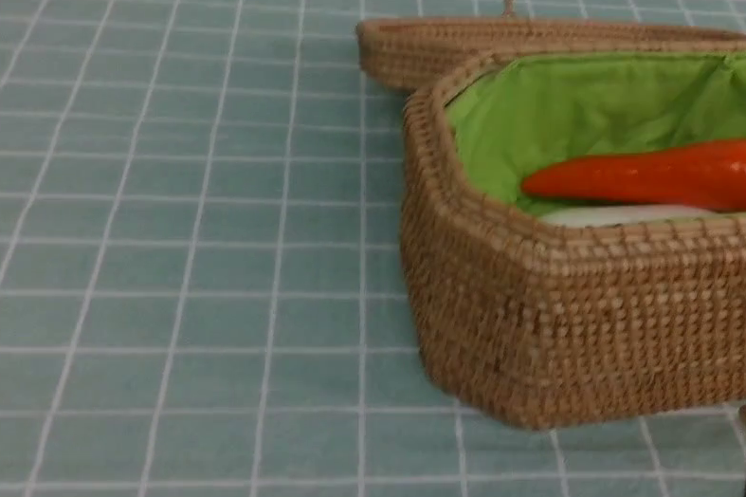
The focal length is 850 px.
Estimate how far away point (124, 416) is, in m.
0.410
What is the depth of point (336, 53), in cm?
67.3
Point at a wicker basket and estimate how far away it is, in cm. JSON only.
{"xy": [599, 322], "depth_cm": 37.5}
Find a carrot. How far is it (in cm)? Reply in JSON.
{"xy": [713, 175], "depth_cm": 44.7}
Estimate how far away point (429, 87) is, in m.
0.426
